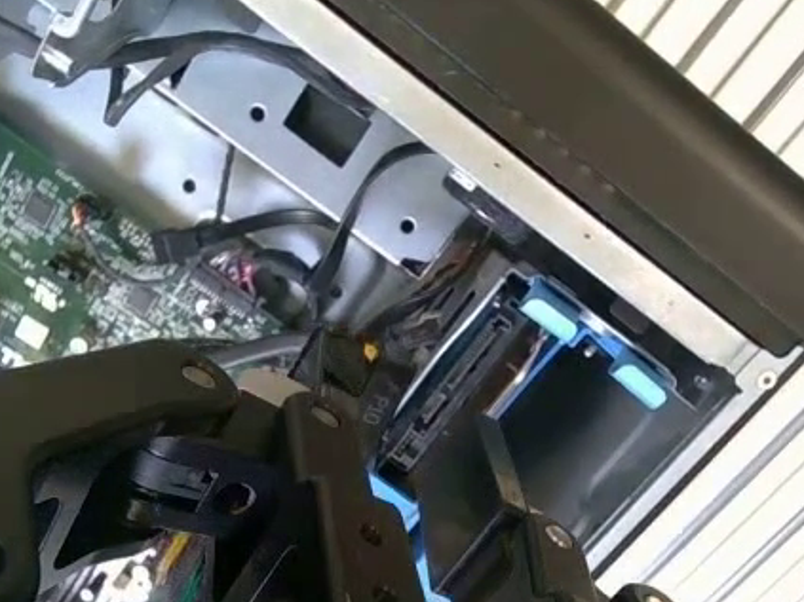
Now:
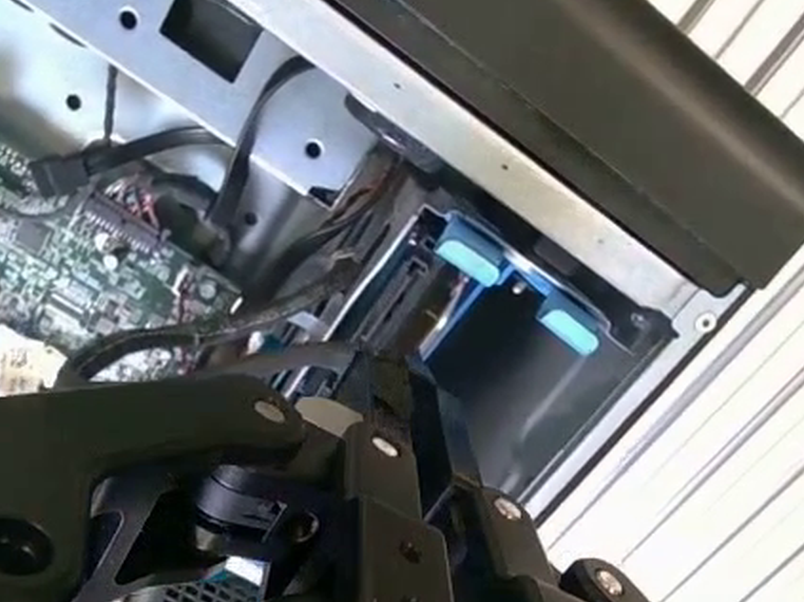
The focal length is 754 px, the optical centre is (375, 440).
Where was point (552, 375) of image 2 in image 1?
[620, 431]
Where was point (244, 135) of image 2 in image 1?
[348, 211]
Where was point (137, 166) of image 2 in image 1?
[240, 242]
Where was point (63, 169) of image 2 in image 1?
[178, 241]
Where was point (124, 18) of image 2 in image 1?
[254, 112]
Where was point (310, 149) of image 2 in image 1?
[405, 225]
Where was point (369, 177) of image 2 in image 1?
[456, 253]
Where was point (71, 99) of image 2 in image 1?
[187, 184]
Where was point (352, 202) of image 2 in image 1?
[439, 275]
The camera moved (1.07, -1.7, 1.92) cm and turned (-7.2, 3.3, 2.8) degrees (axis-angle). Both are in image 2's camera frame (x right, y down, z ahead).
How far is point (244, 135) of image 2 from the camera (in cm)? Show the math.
In image 1: (348, 211)
Lens distortion: small
Corrected for the turn = (348, 211) rotated by (7.2, -3.3, -2.8) degrees = (288, 104)
Disparity in x = 288 - 244 = 44 px
Pixels from centre = 288 - 375 = -87 px
Depth = (focal length × move right - pixels from centre × move ahead) / disparity = (754 × 1.07 - (-87) × 1.92) / 44 = (806.78 - (-167.04)) / 44 = 973.82 / 44 = 22.1 cm
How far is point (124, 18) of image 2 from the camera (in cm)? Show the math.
In image 1: (254, 112)
Lens distortion: small
Corrected for the turn = (254, 112) rotated by (7.2, -3.3, -2.8) degrees = (180, -5)
Disparity in x = 180 - 124 = 56 px
Pixels from centre = 180 - 375 = -195 px
Depth = (focal length × move right - pixels from centre × move ahead) / disparity = (754 × 1.07 - (-195) × 1.92) / 56 = (806.78 - (-374.4)) / 56 = 1181.18 / 56 = 21.1 cm
